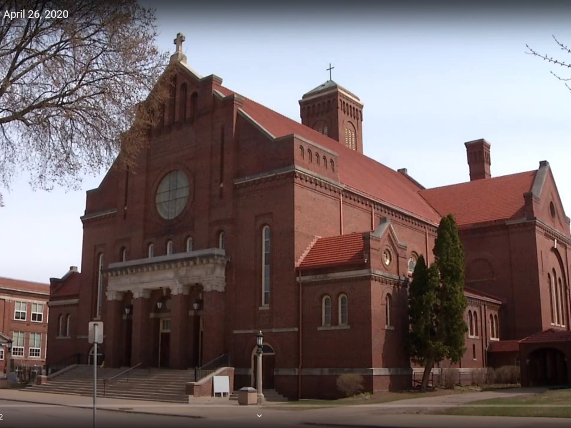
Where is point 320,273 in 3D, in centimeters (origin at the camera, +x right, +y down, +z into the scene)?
(163, 280, 3315)

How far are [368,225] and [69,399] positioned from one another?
18.8 meters

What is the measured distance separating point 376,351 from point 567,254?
27220 mm

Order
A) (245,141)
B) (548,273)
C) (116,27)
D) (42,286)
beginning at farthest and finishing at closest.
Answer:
(42,286), (548,273), (245,141), (116,27)

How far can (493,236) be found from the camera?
48507 mm

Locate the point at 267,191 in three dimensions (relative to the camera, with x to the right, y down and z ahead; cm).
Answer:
(-92, -115, 3552)

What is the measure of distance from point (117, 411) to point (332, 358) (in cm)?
1090

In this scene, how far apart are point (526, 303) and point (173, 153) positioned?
968 inches

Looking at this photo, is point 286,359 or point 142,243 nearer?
point 286,359

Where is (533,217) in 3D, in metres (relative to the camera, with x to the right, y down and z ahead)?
(16.44, 0.22, 46.93)

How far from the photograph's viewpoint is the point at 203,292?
118ft

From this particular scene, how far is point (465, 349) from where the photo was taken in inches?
1390

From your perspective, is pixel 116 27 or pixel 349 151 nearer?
pixel 116 27

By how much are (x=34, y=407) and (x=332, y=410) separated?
11061 millimetres

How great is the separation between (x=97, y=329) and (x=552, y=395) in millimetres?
17998

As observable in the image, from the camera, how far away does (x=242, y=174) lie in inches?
1451

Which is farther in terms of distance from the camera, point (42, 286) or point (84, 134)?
point (42, 286)

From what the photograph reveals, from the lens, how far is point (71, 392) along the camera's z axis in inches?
1386

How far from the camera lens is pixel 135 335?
3791 centimetres

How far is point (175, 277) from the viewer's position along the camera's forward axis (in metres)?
36.4

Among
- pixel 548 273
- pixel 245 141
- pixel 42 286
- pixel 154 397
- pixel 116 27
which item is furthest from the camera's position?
pixel 42 286

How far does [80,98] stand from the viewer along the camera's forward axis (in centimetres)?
2131

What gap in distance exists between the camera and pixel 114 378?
35.1m
